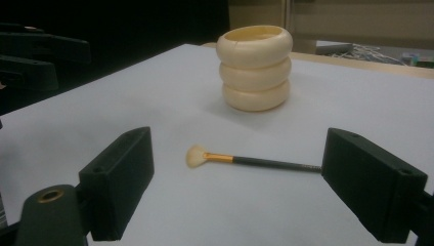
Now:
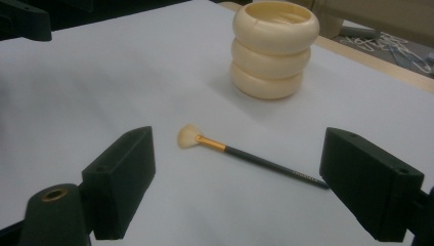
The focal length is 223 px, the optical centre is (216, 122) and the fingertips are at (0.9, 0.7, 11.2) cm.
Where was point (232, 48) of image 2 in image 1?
[220, 72]
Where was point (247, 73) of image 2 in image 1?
[237, 90]
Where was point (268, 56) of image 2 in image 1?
[253, 70]
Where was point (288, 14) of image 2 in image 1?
[262, 35]
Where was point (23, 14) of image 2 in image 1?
[32, 69]
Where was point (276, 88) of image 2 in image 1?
[268, 98]
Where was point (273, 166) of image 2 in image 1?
[282, 165]
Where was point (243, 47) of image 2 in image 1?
[229, 68]
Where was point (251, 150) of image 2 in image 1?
[258, 155]
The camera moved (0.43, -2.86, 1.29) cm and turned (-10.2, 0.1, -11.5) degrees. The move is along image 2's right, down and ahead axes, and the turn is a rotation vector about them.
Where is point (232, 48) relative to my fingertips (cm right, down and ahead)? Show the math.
Match in image 1: (220, 72)
Lens distortion: small
With the camera's turn undone = (220, 72) rotated by (10.2, -0.1, 11.5) degrees = (234, 30)
Parallax in y = 30 - 48 = -18 px
Pixels from centre = 30 - 122 = -92 px
Depth = (focal length * move down - pixels from centre * move ahead) / parallax = (223 * (-2.86) - (-92) * 1.29) / (-18) = (-637.78 - (-118.68)) / (-18) = -519.1 / (-18) = 28.8 cm
Right of the camera = (x - centre x) * depth / focal length = (232 - 216) * 28.8 / 223 = 2.1 cm
Down from the camera = (y - centre y) * depth / focal length = (48 - 122) * 28.8 / 223 = -9.6 cm
From the fingertips = (right, down, depth) - fingertips = (2.1, -9.6, 28.8) - (0.9, 0.7, 11.2) = (1.2, -10.3, 17.6) cm
Would the fingertips close on that exact spot? no
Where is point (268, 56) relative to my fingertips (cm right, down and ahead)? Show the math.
Match in image 1: (253, 70)
Lens distortion: small
With the camera's turn undone = (253, 70) rotated by (10.2, -0.1, 11.5) degrees = (269, 35)
Parallax in y = 35 - 56 = -21 px
Pixels from centre = 35 - 122 = -87 px
Depth = (focal length * move down - pixels from centre * move ahead) / parallax = (223 * (-2.86) - (-87) * 1.29) / (-21) = (-637.78 - (-112.23)) / (-21) = -525.55 / (-21) = 25.0 cm
Right of the camera = (x - centre x) * depth / focal length = (268 - 216) * 25.0 / 223 = 5.8 cm
Down from the camera = (y - centre y) * depth / focal length = (56 - 122) * 25.0 / 223 = -7.4 cm
From the fingertips = (right, down, depth) - fingertips = (5.8, -7.4, 25.0) - (0.9, 0.7, 11.2) = (4.9, -8.1, 13.8) cm
Would the fingertips close on that exact spot? no
